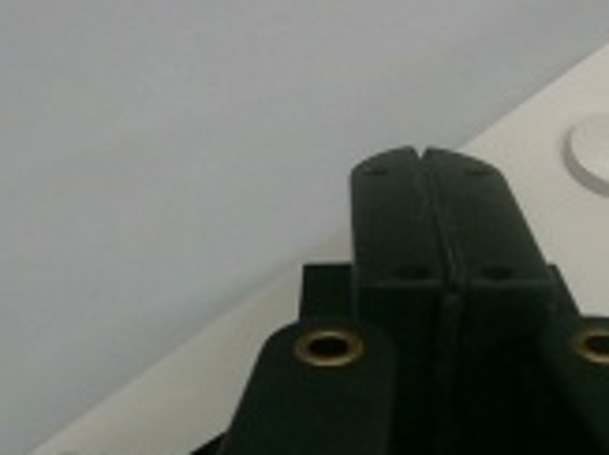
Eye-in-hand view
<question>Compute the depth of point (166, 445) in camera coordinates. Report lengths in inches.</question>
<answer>Around 4 inches</answer>
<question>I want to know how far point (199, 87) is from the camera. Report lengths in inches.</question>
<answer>Around 7 inches</answer>
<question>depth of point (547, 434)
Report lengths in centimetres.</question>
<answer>Around 7 centimetres</answer>
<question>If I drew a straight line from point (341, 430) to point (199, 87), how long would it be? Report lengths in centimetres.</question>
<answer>Around 13 centimetres</answer>
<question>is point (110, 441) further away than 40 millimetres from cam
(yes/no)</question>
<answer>Yes</answer>
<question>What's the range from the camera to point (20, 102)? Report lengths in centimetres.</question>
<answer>Around 18 centimetres</answer>
